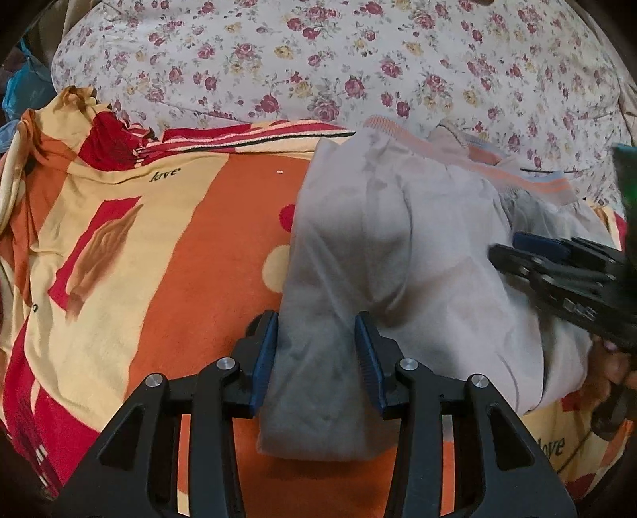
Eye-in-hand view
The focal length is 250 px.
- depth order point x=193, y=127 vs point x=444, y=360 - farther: point x=193, y=127
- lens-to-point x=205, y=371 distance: 2.8 in
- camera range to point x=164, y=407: 2.2 in
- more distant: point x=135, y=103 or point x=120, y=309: point x=135, y=103
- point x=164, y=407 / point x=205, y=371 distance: 0.8 in
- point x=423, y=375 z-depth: 2.8 in
